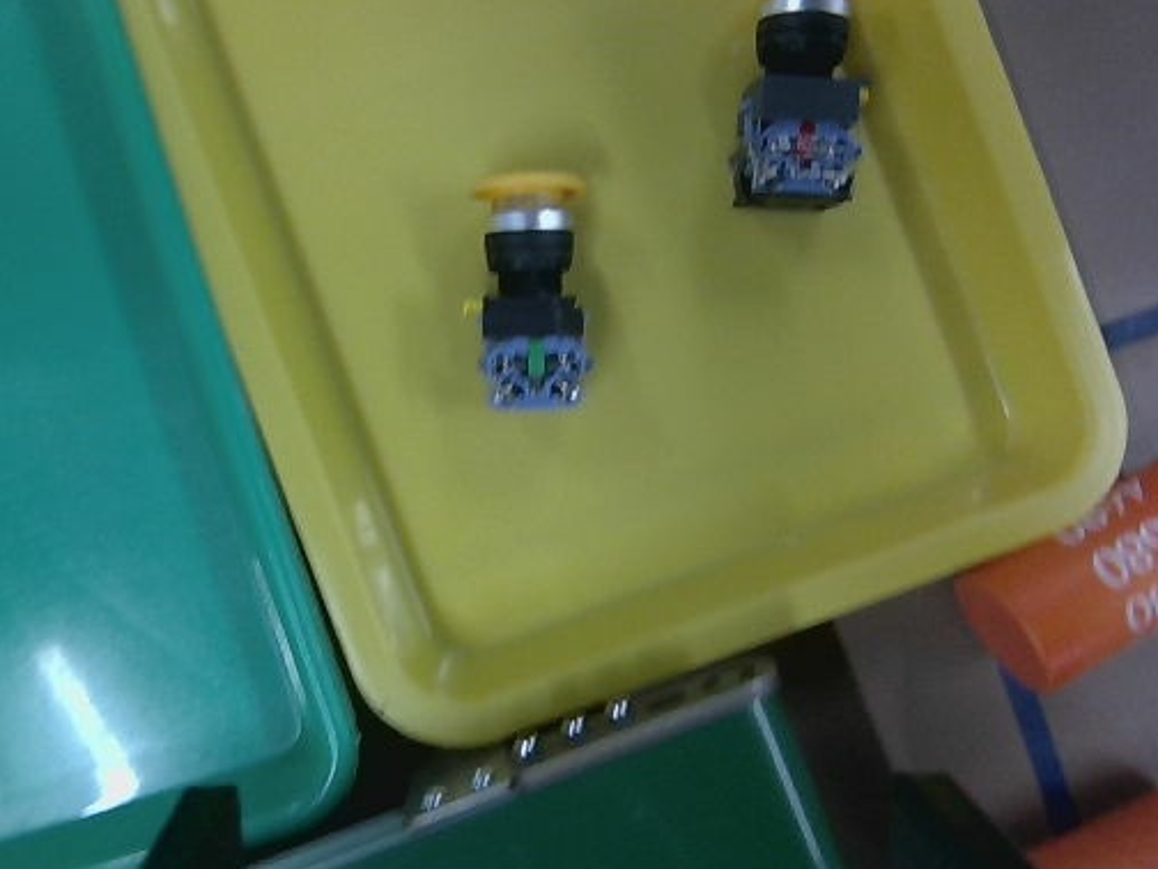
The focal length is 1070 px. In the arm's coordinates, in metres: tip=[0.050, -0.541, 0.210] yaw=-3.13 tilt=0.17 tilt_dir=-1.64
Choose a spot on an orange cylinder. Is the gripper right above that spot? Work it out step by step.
Orange cylinder: at (1055, 608)
Going straight down, the gripper lands at: (510, 624)
Offset right in the picture ≈ 0.171 m
Offset up in the picture ≈ 0.006 m
Picture right, in the arm's axes = (cos(yaw), sin(yaw)) = (cos(-3.13), sin(-3.13)) = (-1.000, -0.012)
Picture up, in the arm's axes = (-sin(yaw), cos(yaw)) = (0.012, -1.000)
Move = offset right · picture right + offset up · picture up = 0.171 · (-1.000, -0.012) + 0.006 · (0.012, -1.000) = (-0.171, -0.008) m
Goal = tip + move = (0.050, -0.541) + (-0.171, -0.008) = (-0.121, -0.549) m
Length of the move = √((-0.171)² + (-0.008)²) = 0.171 m
Lined up (within 0.02 m)? 0.171 ≥ 0.02, so no
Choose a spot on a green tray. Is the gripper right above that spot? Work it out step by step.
Green tray: at (28, 612)
Going straight down, the gripper lands at: (510, 624)
Offset right in the picture ≈ -0.164 m
Offset up in the picture ≈ 0.008 m
Picture right, in the arm's axes = (cos(yaw), sin(yaw)) = (cos(-3.13), sin(-3.13)) = (-1.000, -0.012)
Picture up, in the arm's axes = (-sin(yaw), cos(yaw)) = (0.012, -1.000)
Move = offset right · picture right + offset up · picture up = -0.164 · (-1.000, -0.012) + 0.008 · (0.012, -1.000) = (0.164, -0.006) m
Goal = tip + move = (0.050, -0.541) + (0.164, -0.006) = (0.214, -0.547) m
Length of the move = √(0.164² + (-0.006)²) = 0.164 m
Lined up (within 0.02 m)? 0.164 ≥ 0.02, so no
